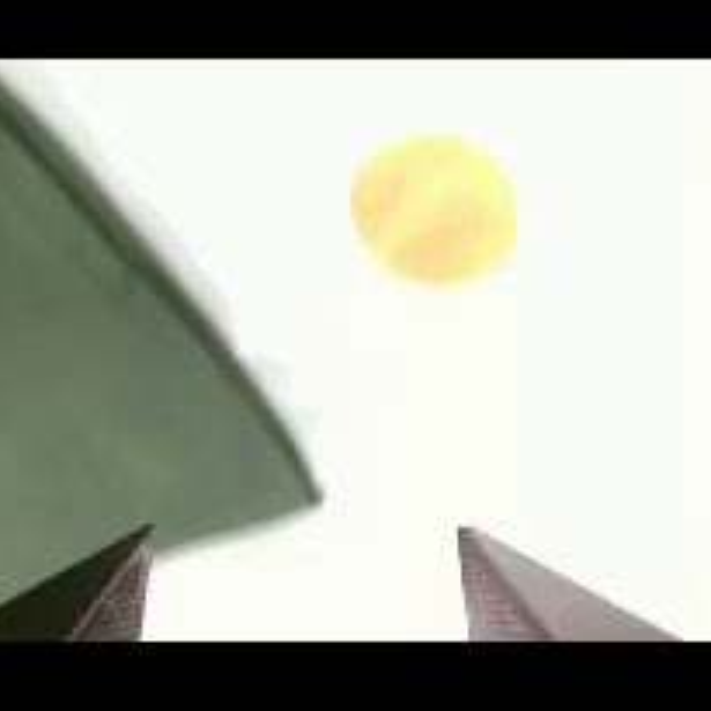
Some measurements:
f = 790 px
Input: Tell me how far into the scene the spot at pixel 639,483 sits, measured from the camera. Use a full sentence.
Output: Looking through the camera, the spot at pixel 639,483 is about 20.9 centimeters away.
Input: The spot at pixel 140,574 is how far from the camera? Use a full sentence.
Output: The scene depth at the spot at pixel 140,574 is 17.8 centimeters.
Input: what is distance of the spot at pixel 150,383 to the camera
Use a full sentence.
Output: Along the camera's viewing axis, the spot at pixel 150,383 is 24.0 centimeters out.
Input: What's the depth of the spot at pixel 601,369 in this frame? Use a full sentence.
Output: The spot at pixel 601,369 lies at roughly 19.8 centimeters from the camera.
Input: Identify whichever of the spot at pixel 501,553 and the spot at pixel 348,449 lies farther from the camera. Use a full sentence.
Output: Depth comparison of the spot at pixel 501,553 and the spot at pixel 348,449: the farther is the spot at pixel 348,449.
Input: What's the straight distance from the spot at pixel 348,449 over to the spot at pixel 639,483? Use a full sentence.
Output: The spot at pixel 348,449 and the spot at pixel 639,483 are 7.8 centimeters apart.
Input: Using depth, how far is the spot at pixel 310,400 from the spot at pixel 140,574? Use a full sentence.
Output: From the spot at pixel 310,400 to the spot at pixel 140,574 it is 7.2 centimeters.
